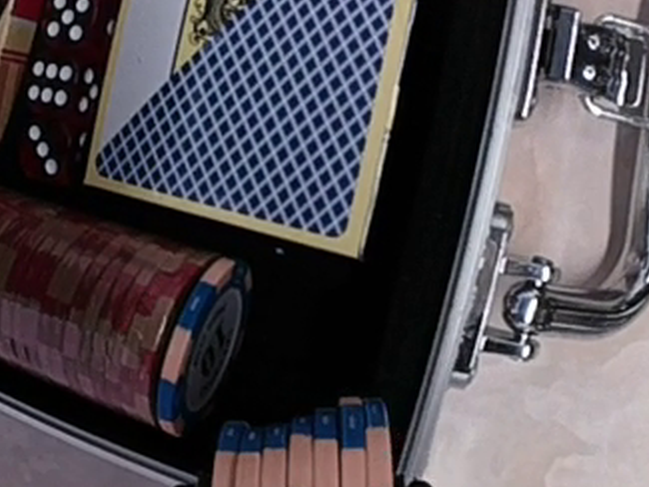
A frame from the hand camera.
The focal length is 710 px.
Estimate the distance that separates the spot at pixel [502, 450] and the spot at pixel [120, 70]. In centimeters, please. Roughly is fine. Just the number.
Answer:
12
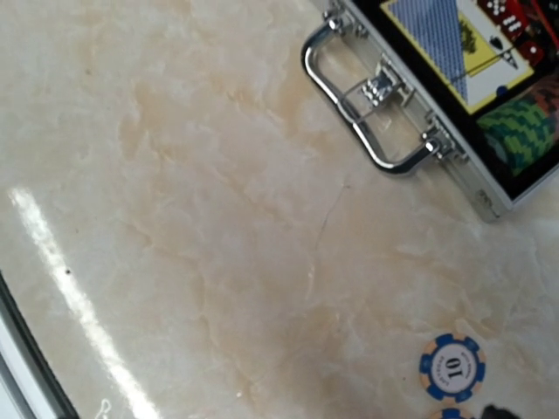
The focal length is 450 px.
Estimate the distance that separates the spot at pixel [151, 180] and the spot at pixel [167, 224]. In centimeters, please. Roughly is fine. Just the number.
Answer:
3
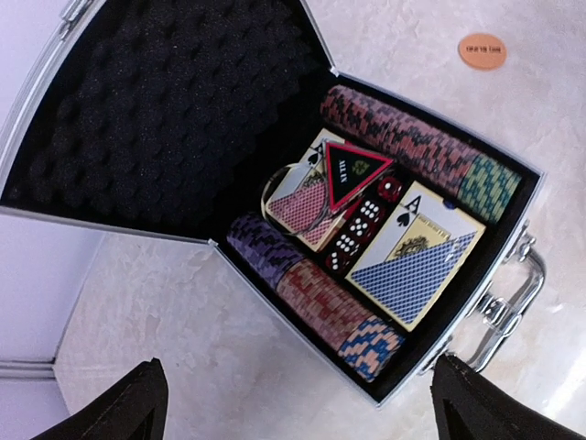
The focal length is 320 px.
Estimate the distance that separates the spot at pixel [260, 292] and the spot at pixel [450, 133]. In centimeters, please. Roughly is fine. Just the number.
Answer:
20
